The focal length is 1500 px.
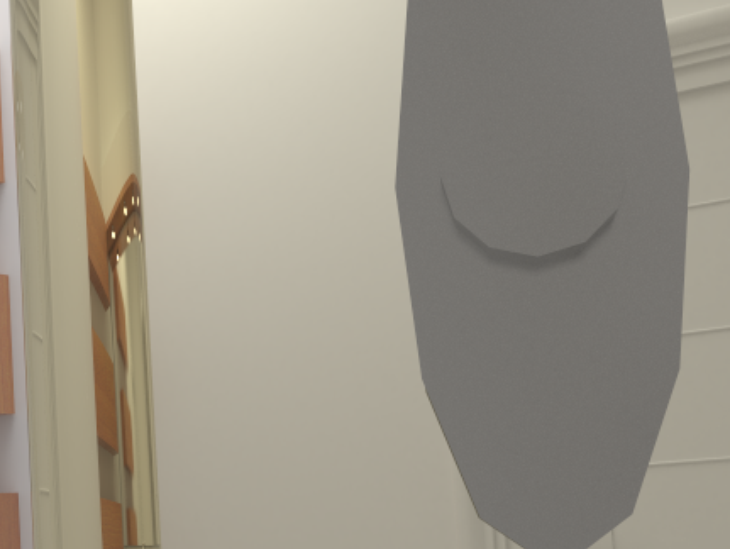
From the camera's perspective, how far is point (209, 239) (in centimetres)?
23

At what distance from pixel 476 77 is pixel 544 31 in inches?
0.5

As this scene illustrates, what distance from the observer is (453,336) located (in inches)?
8.4

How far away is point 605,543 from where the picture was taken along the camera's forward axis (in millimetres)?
214

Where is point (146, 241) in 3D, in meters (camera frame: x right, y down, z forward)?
(-0.03, -0.01, 0.23)

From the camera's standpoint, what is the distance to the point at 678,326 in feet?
0.70

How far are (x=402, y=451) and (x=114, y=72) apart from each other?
70 mm

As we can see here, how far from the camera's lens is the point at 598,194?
0.21m

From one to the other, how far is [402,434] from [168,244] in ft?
0.15

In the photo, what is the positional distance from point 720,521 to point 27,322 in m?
0.10

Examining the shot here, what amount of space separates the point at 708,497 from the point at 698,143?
51 mm

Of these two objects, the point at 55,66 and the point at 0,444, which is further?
the point at 0,444

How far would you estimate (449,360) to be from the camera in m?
0.21

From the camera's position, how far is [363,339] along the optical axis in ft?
0.73

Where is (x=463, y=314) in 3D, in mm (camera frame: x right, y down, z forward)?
(14, 6, 214)

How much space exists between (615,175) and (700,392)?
0.03 meters

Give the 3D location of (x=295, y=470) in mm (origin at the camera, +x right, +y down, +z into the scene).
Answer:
(-10, 29, 219)

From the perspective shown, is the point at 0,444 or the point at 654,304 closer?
the point at 654,304

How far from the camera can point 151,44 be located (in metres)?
0.23

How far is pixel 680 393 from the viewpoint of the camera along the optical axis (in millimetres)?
217
